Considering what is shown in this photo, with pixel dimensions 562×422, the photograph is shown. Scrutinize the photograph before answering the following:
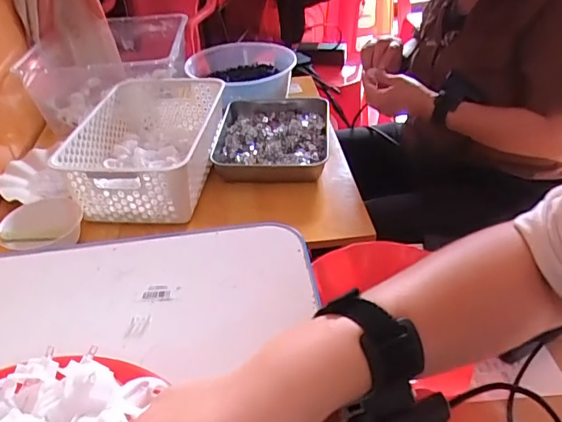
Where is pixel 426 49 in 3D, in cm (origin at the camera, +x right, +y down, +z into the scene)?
(28.4, -31.4, 95.1)

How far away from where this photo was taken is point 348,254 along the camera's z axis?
671mm

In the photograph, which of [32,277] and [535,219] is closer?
[535,219]

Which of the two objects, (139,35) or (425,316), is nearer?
(425,316)

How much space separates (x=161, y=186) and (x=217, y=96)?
0.941 ft

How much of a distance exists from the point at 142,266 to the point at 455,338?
0.298 metres

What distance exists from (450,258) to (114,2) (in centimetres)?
222.0

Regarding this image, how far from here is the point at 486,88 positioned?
2.760 ft

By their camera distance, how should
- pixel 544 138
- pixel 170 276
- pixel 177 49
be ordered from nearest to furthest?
pixel 170 276, pixel 544 138, pixel 177 49

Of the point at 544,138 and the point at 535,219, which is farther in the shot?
the point at 544,138

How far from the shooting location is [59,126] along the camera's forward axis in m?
1.039

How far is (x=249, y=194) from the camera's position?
0.833m

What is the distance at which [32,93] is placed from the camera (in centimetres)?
97.8

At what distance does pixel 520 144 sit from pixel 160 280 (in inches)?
24.98

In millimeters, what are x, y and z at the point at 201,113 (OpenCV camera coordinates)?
(-158, -193, 964)

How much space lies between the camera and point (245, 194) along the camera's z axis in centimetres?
83.1

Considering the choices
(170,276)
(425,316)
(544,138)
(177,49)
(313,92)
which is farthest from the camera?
(313,92)

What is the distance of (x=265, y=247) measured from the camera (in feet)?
1.622

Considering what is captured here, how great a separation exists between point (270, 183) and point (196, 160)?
0.130 metres

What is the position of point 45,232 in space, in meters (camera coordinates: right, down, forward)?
(-0.340, 0.031, 0.705)

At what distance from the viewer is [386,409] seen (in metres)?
0.276

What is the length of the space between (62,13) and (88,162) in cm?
56.9

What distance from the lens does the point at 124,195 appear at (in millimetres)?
718
